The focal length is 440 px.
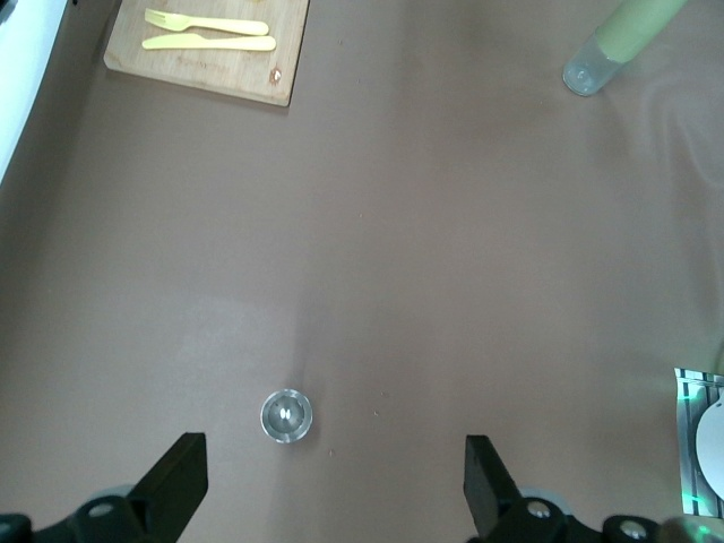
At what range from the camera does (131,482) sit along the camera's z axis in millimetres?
466

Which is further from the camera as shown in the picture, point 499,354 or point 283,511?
point 499,354

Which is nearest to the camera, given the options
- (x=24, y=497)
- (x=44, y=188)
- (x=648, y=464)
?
(x=24, y=497)

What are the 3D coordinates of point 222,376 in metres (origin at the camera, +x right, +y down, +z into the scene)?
(-0.168, 0.117, 0.513)

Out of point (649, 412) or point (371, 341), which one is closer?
point (371, 341)

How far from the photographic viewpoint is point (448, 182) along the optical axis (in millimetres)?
642

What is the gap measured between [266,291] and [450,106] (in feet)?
1.32

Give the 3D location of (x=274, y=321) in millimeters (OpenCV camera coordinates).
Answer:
(-113, 56, 542)

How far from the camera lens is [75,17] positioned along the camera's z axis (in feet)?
1.92

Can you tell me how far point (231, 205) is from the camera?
56.7 centimetres

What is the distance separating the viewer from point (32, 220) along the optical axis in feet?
1.68

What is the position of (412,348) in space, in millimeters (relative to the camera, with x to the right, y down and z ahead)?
(60, 94, 569)

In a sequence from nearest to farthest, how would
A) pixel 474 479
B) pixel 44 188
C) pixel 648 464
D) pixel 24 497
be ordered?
pixel 474 479
pixel 24 497
pixel 44 188
pixel 648 464

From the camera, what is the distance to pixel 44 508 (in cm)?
44.5

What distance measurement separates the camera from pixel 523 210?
65.6cm

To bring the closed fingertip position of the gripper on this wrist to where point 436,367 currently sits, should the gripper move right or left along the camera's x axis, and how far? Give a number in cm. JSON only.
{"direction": "right", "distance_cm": 10.1}

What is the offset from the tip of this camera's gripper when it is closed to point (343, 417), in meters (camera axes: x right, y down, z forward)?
(-0.017, 0.109, 0.365)

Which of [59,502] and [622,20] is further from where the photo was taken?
[622,20]

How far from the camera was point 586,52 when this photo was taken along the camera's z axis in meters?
0.69

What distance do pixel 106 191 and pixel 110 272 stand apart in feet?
0.34

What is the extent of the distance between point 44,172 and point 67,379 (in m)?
0.25

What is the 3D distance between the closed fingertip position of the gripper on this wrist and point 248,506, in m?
0.39

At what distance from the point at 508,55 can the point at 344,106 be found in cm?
30.9

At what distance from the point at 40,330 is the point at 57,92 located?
30.7cm

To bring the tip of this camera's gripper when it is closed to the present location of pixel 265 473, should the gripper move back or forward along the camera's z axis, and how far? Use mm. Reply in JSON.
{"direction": "forward", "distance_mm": 332}

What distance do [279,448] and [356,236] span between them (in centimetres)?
28.1

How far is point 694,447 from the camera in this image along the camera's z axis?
2.014 feet
